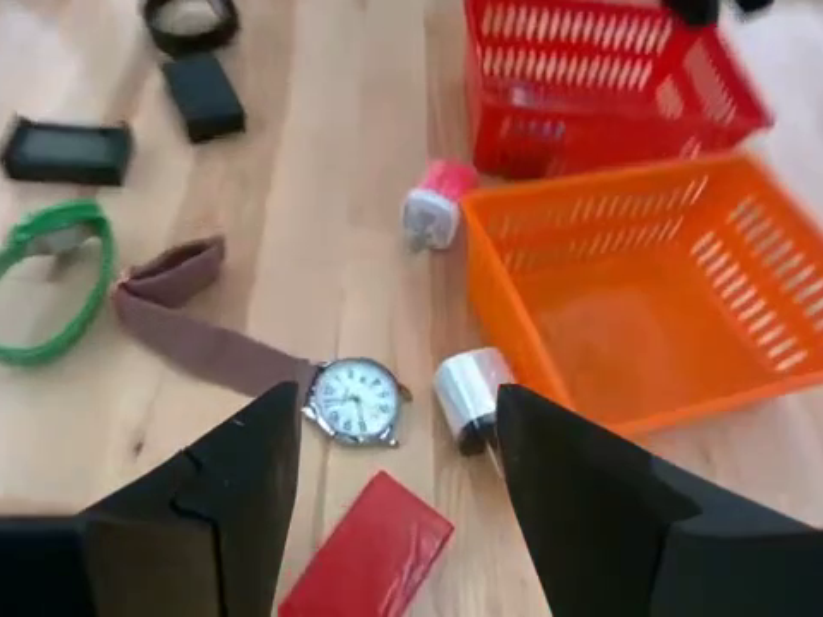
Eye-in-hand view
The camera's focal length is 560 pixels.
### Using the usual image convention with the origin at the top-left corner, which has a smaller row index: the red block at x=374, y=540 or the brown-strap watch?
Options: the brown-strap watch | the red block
the brown-strap watch

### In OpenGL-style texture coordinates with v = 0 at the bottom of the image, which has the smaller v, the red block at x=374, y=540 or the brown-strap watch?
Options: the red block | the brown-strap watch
the red block

